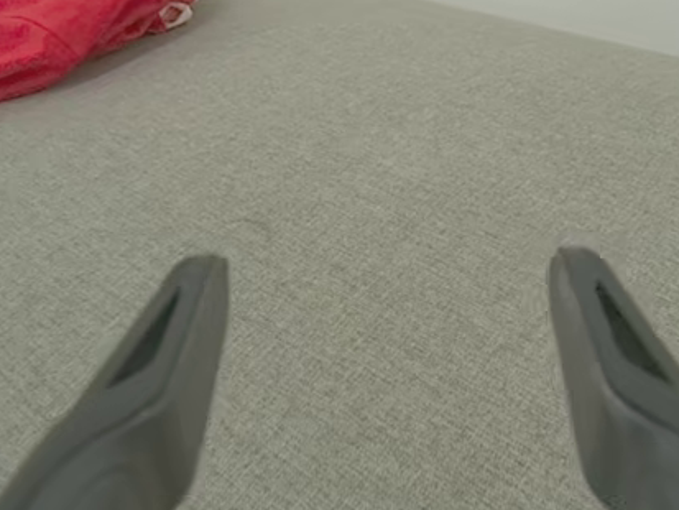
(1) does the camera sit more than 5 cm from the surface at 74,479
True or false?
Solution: True
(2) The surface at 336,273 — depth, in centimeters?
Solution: Depth: 27.9 cm.
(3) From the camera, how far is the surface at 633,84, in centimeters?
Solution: Depth: 36.9 cm.
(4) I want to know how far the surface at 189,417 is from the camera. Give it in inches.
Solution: Approximately 3.6 in.
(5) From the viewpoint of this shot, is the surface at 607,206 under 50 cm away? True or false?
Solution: True
